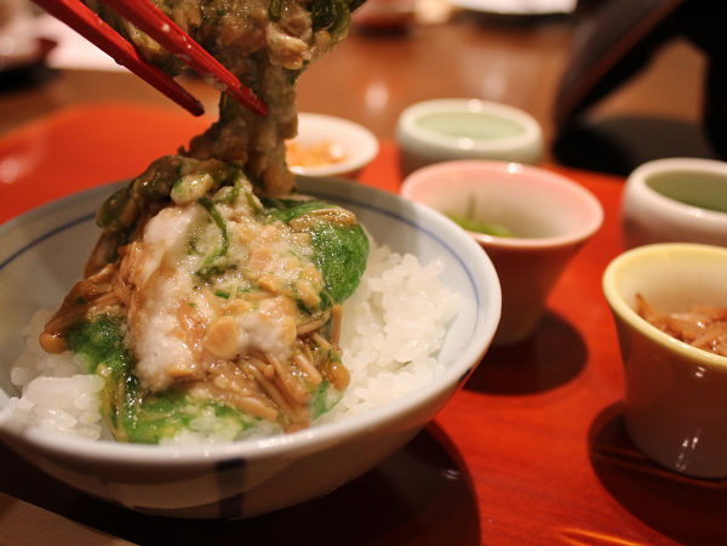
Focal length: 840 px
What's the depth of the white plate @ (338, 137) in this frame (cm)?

35.0

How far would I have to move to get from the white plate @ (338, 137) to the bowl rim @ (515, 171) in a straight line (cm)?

8.3

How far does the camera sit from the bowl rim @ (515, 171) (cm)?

30.4

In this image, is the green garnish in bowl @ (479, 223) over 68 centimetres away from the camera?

No.

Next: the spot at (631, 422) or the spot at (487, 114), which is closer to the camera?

spot at (631, 422)

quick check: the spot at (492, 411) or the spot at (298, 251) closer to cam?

spot at (298, 251)

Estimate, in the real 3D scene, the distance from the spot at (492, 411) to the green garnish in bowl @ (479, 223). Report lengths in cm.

7.4

